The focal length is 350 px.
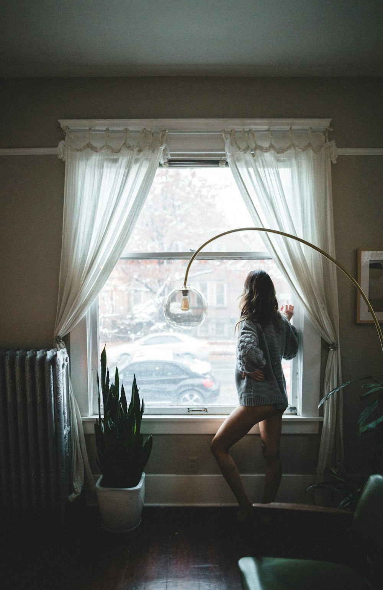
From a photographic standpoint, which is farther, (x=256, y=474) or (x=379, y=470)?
(x=256, y=474)

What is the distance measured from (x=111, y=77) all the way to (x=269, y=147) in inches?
47.3

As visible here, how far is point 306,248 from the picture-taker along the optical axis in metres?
2.42

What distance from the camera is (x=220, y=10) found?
6.07ft

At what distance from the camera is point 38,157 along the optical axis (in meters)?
2.49

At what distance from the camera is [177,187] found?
2547 mm

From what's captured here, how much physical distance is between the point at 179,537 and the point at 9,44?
3180 mm

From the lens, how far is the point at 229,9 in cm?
185

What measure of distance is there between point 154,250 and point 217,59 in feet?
4.25

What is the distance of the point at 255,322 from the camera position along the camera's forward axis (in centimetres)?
220

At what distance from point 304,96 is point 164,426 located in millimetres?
2513

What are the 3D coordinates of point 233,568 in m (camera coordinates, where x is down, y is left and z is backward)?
(1.51, -0.23, -1.96)

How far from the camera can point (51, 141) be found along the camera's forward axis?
2.49 meters

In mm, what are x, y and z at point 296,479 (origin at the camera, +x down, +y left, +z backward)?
(1305, -742, -2504)

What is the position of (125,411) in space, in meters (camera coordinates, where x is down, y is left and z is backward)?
(0.73, 0.42, -2.24)

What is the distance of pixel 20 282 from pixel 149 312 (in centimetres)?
94

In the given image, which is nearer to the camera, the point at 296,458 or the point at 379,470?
the point at 379,470

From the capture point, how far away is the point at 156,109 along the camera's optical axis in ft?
8.10

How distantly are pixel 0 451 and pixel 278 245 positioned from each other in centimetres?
224

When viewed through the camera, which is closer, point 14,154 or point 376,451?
point 376,451

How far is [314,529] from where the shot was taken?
89.5 inches
